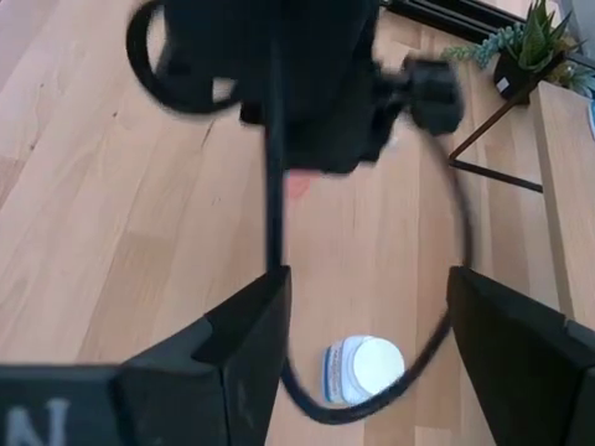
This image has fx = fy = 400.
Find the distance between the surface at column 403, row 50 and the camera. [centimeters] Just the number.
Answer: 54.4
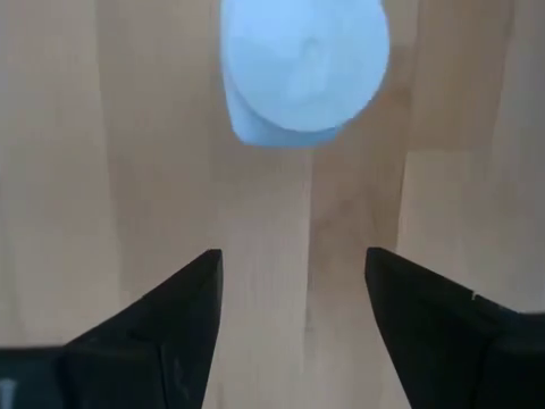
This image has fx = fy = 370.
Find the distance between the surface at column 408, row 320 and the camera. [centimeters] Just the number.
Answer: 8.4
